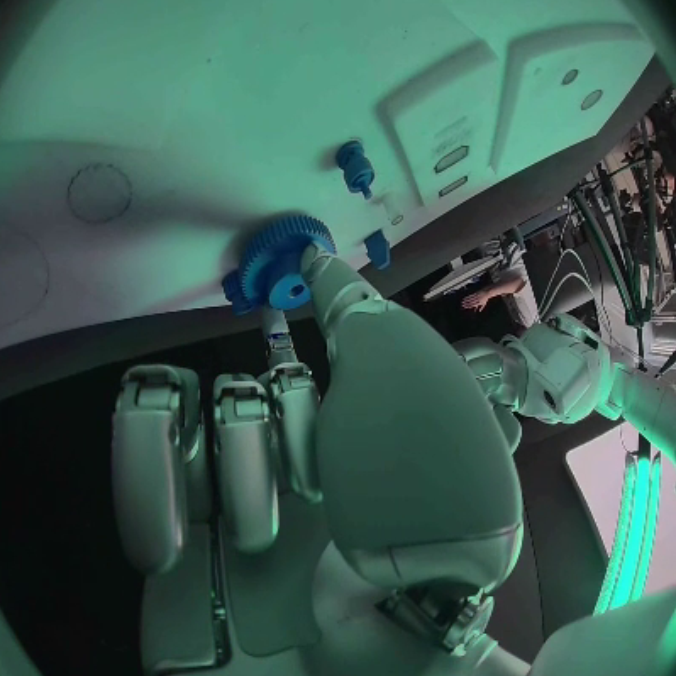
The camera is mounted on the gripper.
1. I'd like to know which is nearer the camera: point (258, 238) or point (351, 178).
point (351, 178)
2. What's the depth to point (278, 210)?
11.1 cm
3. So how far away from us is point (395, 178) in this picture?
12.6 cm
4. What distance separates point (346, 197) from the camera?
12.7 cm
